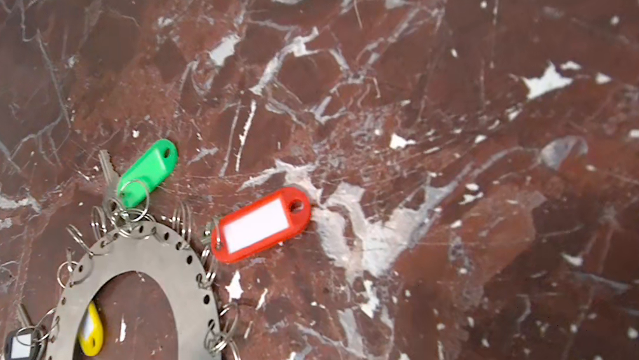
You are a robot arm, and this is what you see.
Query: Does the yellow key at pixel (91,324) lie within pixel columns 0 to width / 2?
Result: yes
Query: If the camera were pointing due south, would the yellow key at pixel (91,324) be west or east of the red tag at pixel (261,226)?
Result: east
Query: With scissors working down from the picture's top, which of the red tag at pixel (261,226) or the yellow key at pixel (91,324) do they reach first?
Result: the red tag
